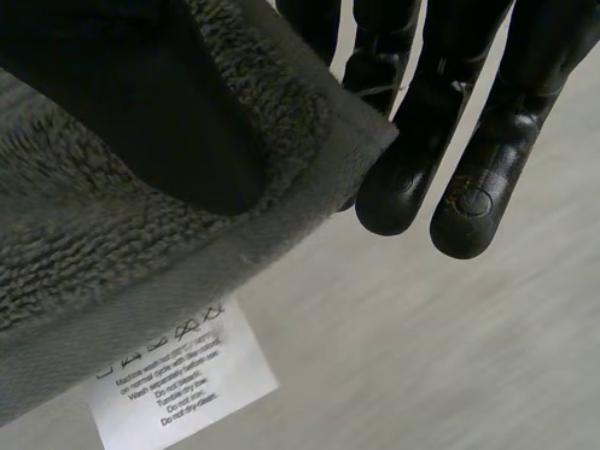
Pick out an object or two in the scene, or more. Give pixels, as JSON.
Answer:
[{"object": "towel", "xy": [45, 263]}, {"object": "white care label", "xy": [182, 383]}]

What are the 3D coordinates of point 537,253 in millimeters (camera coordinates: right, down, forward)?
(309, 38, 604)

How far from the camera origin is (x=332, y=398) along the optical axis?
22.48 inches

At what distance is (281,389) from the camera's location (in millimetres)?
566

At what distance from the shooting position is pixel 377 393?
0.576m

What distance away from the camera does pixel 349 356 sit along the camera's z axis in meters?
0.576

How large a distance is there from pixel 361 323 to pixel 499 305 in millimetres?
181

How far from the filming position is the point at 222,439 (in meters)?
0.556

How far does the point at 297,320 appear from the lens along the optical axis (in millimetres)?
572

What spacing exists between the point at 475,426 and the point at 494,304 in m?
0.157

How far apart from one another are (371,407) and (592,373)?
0.974 feet

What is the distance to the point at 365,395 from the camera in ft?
1.886

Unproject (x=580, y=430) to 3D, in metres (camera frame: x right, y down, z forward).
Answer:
(0.365, 0.267, 0.591)

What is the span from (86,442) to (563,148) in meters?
0.685

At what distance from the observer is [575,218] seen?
0.610 metres
